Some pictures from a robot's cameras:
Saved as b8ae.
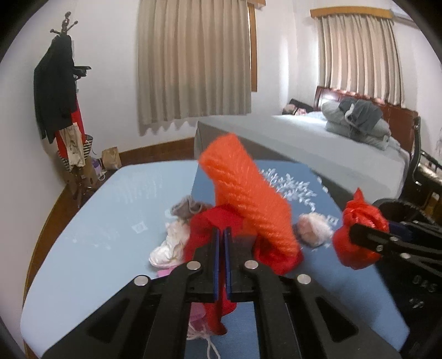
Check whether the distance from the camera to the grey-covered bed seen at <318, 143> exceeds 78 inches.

nope

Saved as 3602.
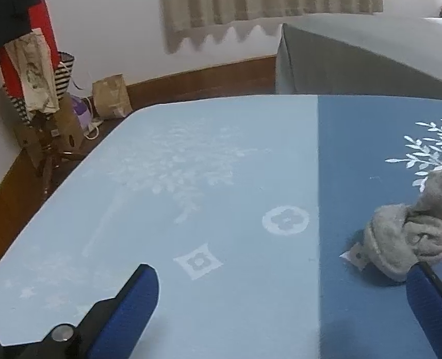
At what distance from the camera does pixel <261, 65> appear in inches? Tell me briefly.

Pixel <261, 65> is at a depth of 79.5 inches.

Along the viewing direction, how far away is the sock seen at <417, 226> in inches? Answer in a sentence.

The photo places the sock seen at <417, 226> at a depth of 5.9 inches.

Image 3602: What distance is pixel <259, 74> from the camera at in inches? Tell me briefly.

The photo places pixel <259, 74> at a depth of 80.5 inches.

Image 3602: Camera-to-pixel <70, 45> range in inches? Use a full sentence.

The distance from the camera to pixel <70, 45> comes out to 67.1 inches.

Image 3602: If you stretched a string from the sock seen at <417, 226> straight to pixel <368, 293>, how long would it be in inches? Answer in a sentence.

Measured point to point, the sock seen at <417, 226> and pixel <368, 293> are 1.9 inches apart.

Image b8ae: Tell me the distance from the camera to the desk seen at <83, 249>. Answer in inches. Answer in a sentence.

Looking through the camera, the desk seen at <83, 249> is about 8.0 inches away.

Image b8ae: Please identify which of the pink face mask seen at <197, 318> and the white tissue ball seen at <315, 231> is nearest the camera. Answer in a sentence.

Of the pink face mask seen at <197, 318> and the white tissue ball seen at <315, 231>, the camera is closer to the pink face mask.

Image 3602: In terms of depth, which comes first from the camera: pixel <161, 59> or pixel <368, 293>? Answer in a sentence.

Checking pixel <161, 59> against pixel <368, 293>, the one with less depth is pixel <368, 293>.

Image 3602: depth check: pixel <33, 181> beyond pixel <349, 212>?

yep

